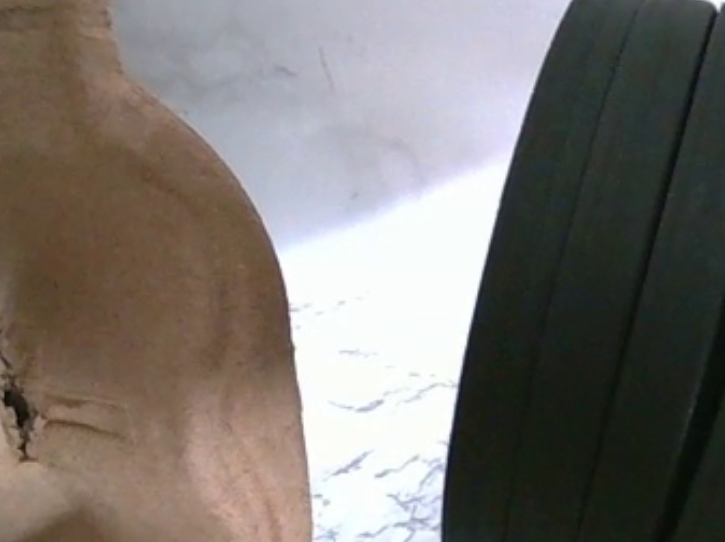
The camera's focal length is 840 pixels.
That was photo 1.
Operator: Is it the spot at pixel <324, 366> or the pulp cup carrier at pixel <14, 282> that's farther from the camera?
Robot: spot at pixel <324, 366>
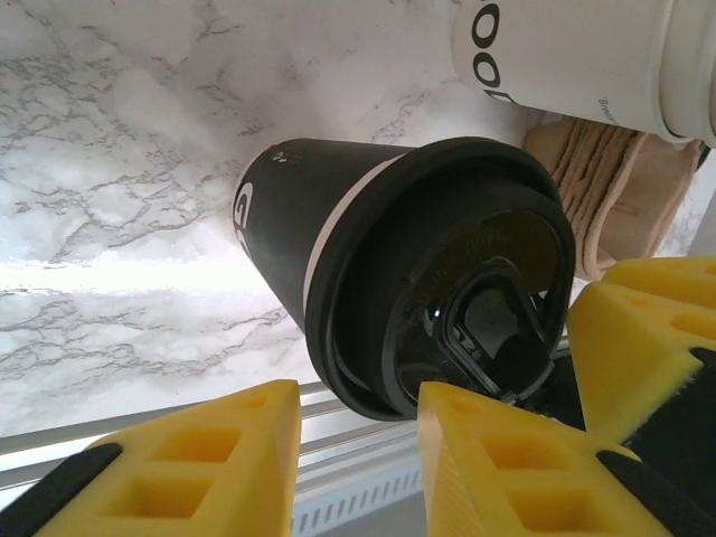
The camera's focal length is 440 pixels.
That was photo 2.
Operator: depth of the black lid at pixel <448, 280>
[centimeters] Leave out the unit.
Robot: 10.7
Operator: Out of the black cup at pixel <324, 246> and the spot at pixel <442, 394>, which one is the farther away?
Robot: black cup at pixel <324, 246>
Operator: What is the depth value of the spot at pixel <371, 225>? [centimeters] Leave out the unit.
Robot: 10.3
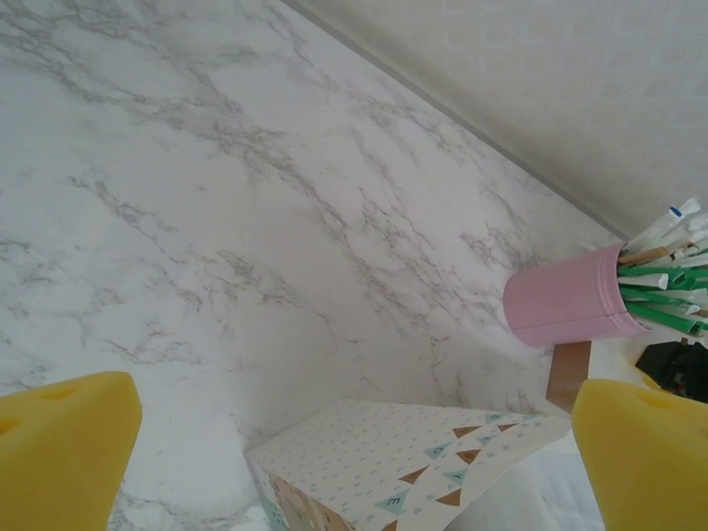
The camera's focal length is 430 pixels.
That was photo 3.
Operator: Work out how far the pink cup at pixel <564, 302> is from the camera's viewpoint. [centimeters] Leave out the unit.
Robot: 49.6
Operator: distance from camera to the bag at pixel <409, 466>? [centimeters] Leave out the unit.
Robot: 22.0
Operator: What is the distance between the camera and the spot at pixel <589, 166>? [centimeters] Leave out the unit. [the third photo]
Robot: 66.0
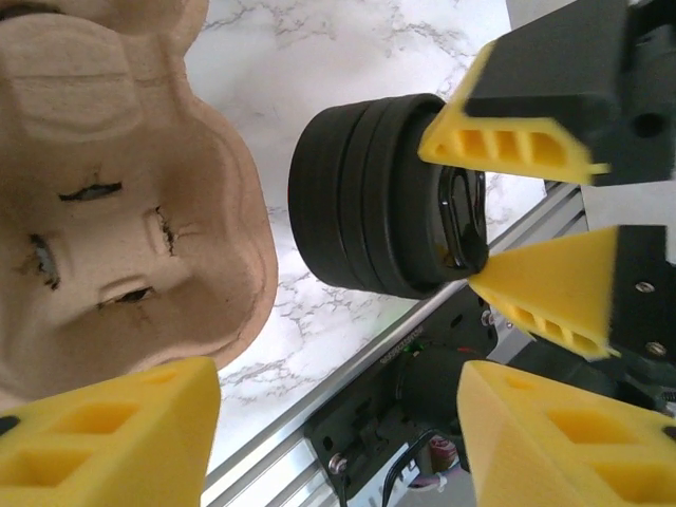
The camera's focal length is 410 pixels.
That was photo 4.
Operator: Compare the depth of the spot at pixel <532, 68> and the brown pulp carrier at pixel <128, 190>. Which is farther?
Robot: brown pulp carrier at pixel <128, 190>
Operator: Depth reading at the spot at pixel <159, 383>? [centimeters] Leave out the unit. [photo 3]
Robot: 36.8
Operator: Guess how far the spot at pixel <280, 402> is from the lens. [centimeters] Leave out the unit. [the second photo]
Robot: 7.9
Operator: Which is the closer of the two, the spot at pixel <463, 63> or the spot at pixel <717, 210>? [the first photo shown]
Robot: spot at pixel <717, 210>
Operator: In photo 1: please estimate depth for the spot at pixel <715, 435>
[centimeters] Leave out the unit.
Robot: 8.8
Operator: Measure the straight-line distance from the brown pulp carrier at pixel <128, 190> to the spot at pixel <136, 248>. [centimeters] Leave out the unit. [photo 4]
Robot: 2.4
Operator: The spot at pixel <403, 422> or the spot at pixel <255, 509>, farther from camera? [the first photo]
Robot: spot at pixel <403, 422>
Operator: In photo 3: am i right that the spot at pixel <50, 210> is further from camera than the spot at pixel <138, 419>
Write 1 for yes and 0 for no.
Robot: 1
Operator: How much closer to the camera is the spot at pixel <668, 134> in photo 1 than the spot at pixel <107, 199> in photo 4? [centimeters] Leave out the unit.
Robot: 6.8
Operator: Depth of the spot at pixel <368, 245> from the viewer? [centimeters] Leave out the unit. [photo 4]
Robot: 16.2
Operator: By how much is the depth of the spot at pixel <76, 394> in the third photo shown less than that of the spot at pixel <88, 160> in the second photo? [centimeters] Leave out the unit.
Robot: 8.1
